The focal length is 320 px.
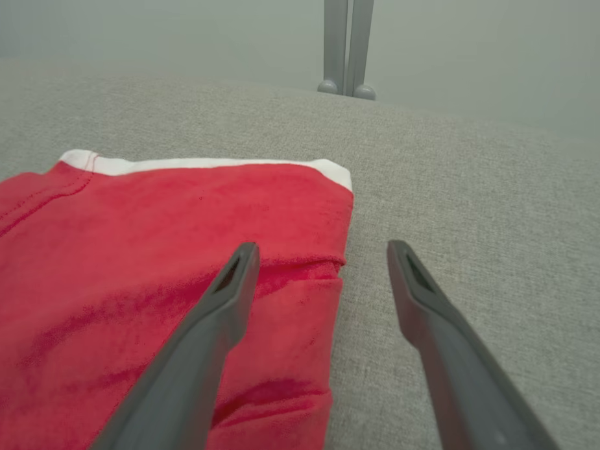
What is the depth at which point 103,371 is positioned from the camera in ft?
0.335

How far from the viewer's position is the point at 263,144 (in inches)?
9.56

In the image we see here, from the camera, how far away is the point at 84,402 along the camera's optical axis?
0.100 metres

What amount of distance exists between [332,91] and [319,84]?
2.9cm

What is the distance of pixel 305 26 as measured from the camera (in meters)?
0.540

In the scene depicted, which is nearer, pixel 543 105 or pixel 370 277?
pixel 370 277

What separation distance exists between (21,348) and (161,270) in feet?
0.154

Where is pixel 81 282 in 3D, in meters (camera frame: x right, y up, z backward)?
(-0.078, -0.021, -0.115)

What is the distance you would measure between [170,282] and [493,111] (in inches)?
23.69

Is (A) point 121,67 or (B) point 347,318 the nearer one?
(B) point 347,318

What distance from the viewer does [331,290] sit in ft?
0.400

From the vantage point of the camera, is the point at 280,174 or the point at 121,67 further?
the point at 121,67

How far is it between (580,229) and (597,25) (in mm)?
419

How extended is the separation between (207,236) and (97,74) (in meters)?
0.331

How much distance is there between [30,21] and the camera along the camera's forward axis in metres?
0.724

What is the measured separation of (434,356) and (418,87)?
0.576 metres

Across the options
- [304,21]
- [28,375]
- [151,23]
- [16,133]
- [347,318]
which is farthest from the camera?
[151,23]

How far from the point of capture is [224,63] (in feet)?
2.106

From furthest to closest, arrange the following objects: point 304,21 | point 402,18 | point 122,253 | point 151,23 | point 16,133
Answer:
point 151,23, point 304,21, point 402,18, point 16,133, point 122,253

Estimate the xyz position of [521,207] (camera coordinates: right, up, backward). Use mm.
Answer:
(141, 11, -197)

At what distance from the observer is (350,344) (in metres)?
0.143

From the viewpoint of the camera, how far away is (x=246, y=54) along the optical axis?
0.612m

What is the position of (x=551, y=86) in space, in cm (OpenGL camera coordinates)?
(39.0, 21.5, -47.4)
